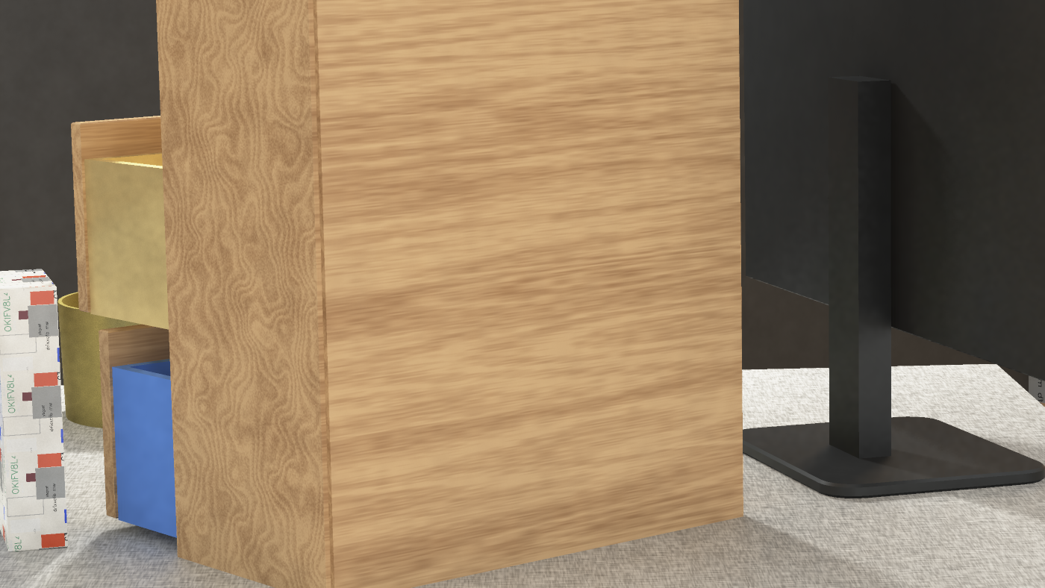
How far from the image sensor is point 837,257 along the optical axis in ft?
6.613

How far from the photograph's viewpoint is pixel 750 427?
217.2 centimetres

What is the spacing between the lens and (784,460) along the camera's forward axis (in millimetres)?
1999

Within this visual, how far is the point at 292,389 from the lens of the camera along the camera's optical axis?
5.452 ft

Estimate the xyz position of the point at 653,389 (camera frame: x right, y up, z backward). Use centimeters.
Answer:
(8.5, -6.2, -180.4)

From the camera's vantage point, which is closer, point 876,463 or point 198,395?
point 198,395

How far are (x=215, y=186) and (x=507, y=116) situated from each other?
0.184 meters

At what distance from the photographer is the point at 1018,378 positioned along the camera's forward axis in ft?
18.592

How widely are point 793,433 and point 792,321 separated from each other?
10.674ft

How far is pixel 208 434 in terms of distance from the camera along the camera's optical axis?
1.740 meters

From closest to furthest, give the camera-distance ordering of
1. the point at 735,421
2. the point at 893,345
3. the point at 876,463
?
the point at 735,421
the point at 876,463
the point at 893,345

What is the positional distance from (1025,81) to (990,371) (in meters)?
0.671

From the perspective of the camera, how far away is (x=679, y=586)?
5.524 feet

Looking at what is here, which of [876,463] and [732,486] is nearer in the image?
[732,486]

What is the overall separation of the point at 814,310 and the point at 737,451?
11.581 ft

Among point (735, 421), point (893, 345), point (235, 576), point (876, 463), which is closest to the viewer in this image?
point (235, 576)

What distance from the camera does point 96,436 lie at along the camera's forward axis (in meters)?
2.192

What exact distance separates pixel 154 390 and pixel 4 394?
3.77 inches

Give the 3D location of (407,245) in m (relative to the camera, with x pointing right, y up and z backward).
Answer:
(-0.068, 0.029, -1.666)

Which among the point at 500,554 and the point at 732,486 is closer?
the point at 500,554

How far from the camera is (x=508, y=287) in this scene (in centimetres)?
171.8

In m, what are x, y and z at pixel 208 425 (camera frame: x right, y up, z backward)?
(-0.196, -0.082, -1.739)

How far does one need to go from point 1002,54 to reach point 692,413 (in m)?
0.307
